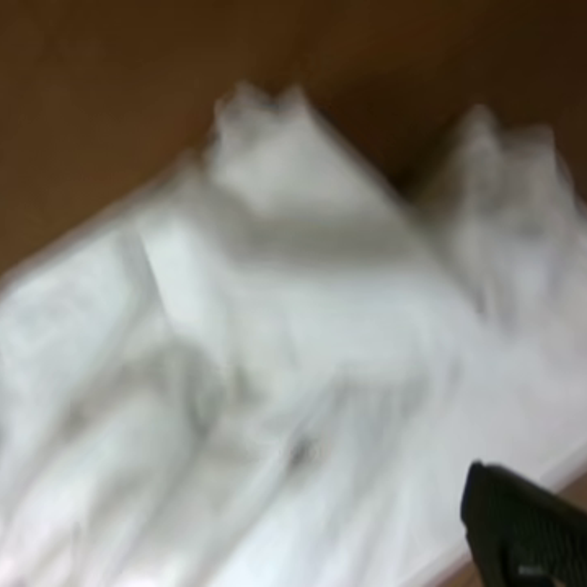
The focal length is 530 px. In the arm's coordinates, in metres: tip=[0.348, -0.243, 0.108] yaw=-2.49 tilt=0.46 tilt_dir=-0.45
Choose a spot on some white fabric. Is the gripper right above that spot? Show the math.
White fabric: at (220, 392)
Spot straight below the gripper: (287, 373)
Gap right in the picture ≈ -0.027 m
Gap up in the picture ≈ -0.009 m
Picture right, in the arm's axes = (cos(yaw), sin(yaw)) = (cos(-2.49), sin(-2.49)) = (-0.795, -0.606)
Picture up, in the arm's axes = (-sin(yaw), cos(yaw)) = (0.606, -0.795)
Move = gap right · picture right + gap up · picture up = -0.027 · (-0.795, -0.606) + (-0.009) · (0.606, -0.795) = (0.016, 0.024) m
Target = tip + move = (0.348, -0.243) + (0.016, 0.024) = (0.364, -0.219) m
Length of the move = √(0.016² + 0.024²) = 0.029 m
Lined up (within 0.02 m)? 0.029 ≥ 0.02, so no
